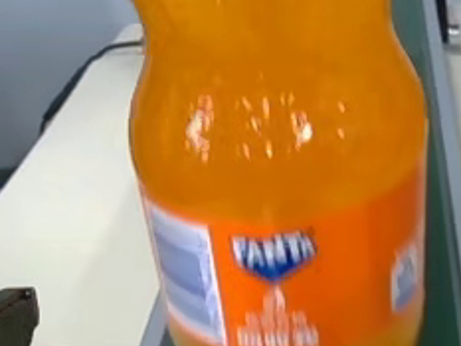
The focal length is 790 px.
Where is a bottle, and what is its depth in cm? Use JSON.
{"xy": [281, 165], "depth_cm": 14.8}
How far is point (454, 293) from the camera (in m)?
0.214
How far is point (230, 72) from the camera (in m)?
0.149
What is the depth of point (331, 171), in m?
0.148
